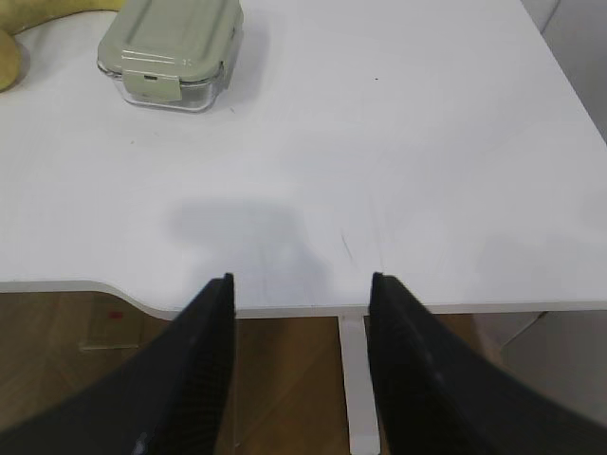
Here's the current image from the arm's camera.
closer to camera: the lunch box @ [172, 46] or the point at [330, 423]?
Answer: the lunch box @ [172, 46]
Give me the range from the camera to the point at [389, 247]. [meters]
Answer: I'd estimate 0.369 m.
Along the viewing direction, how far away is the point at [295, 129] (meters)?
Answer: Looks like 0.432 m.
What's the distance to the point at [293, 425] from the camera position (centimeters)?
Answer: Depth: 105.9 cm.
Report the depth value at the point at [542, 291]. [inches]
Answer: 14.1 in.
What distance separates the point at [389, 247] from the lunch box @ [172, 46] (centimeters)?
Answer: 24.4 cm
